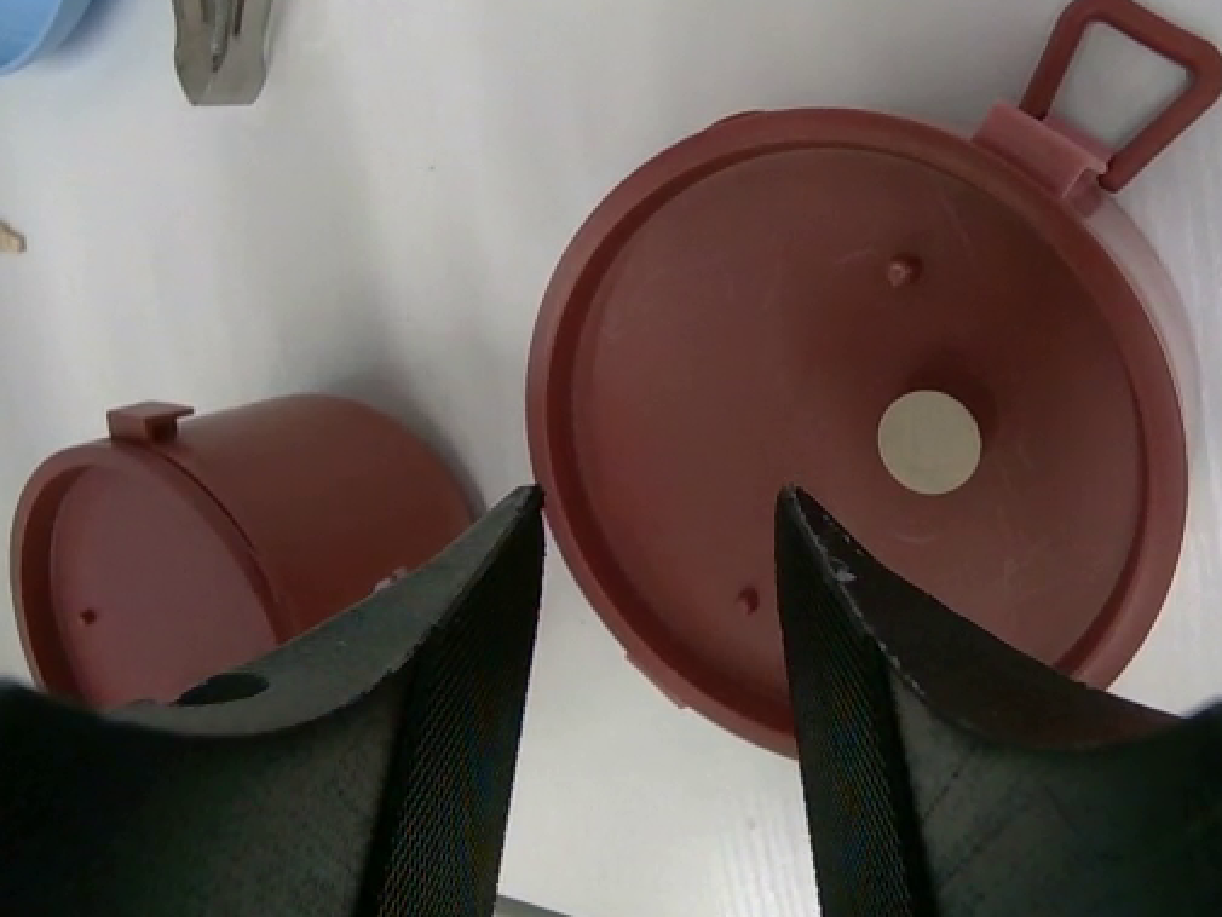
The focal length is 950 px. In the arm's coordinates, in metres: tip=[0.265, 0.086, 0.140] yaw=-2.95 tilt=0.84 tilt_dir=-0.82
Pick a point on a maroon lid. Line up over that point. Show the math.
Maroon lid: pixel (848, 306)
Where the gripper would land: (816, 412)
Gap right in the image ≈ 0.007 m
Gap up in the image ≈ 0.024 m
Image right, in the arm's axes = (cos(yaw), sin(yaw)) = (cos(-2.95), sin(-2.95)) = (-0.982, -0.190)
Image up, in the arm's axes = (-sin(yaw), cos(yaw)) = (0.190, -0.982)
Move = gap right × image right + gap up × image up = 0.007 × (-0.982, -0.190) + 0.024 × (0.190, -0.982) = (-0.002, -0.025) m
Goal = tip + move = (0.265, 0.086) + (-0.002, -0.025) = (0.263, 0.061) m
Distance to move = √((-0.002)² + (-0.025)²) = 0.025 m
Already lined up (within 0.02 m)? 0.025 ≥ 0.02, so no
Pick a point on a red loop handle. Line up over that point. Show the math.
Red loop handle: pixel (1104, 8)
Where the gripper would land: (816, 412)
Gap right in the image ≈ 0.046 m
Gap up in the image ≈ 0.090 m
Image right, in the arm's axes = (cos(yaw), sin(yaw)) = (cos(-2.95), sin(-2.95)) = (-0.982, -0.190)
Image up, in the arm's axes = (-sin(yaw), cos(yaw)) = (0.190, -0.982)
Move = gap right × image right + gap up × image up = 0.046 × (-0.982, -0.190) + 0.090 × (0.190, -0.982) = (-0.028, -0.097) m
Goal = tip + move = (0.265, 0.086) + (-0.028, -0.097) = (0.237, -0.011) m
Distance to move = √((-0.028)² + (-0.097)²) = 0.101 m
Already lined up (within 0.02 m)? 0.101 ≥ 0.02, so no
